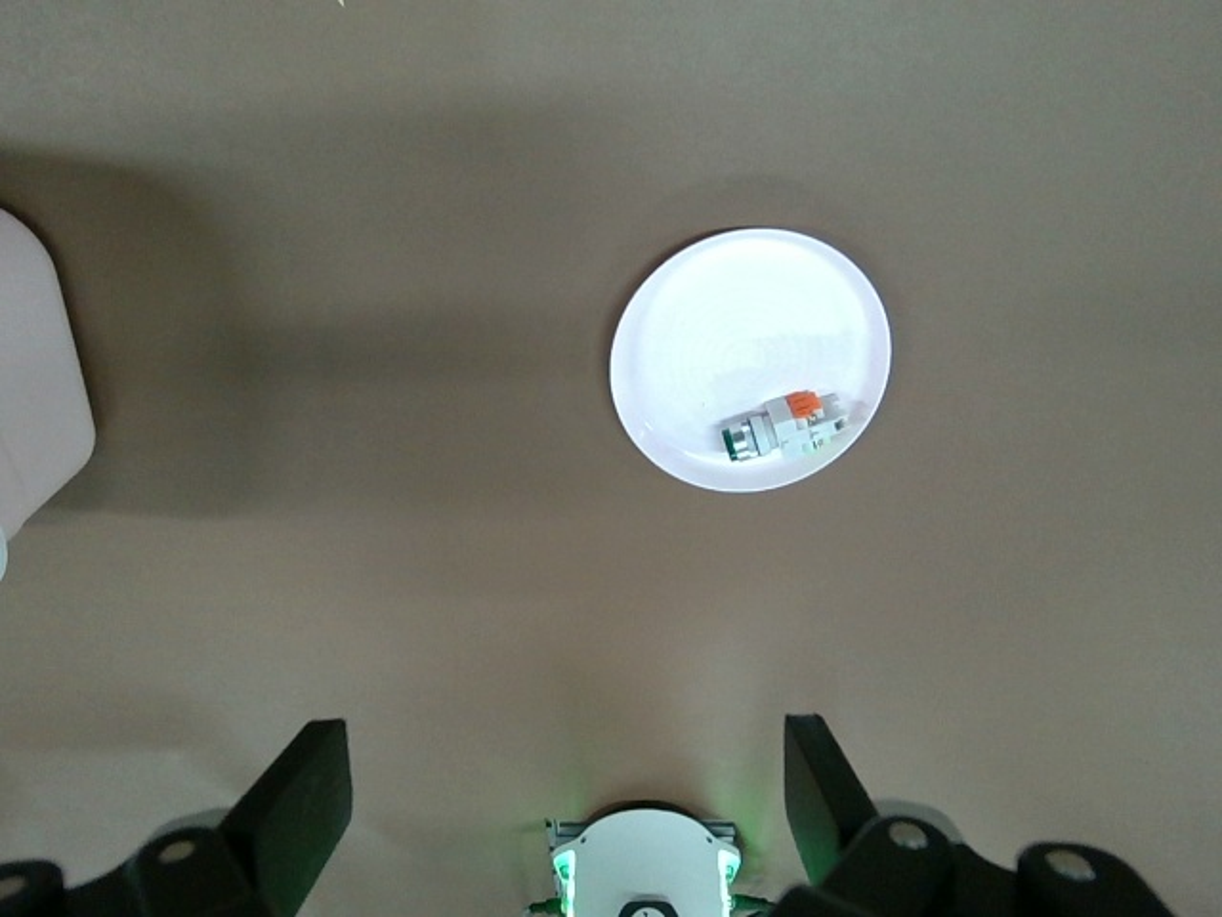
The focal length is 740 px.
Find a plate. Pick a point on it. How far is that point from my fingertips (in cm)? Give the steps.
Where the fingertips would meet: at (566, 730), depth ≈ 16.4 cm
Plate: at (753, 316), depth ≈ 48.6 cm
Forward = object depth - fingertip depth = 48.6 - 16.4 = 32.2 cm
Right of the fingertips ≈ 10.2 cm
Down from the fingertips ≈ -15.5 cm
Total distance = √(forward² + right² + down²) = √(32.2² + 10.2² + (-15.5)²) = 37.2 cm
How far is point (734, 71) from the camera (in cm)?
42.3
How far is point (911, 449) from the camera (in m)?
0.537
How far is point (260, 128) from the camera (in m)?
0.437
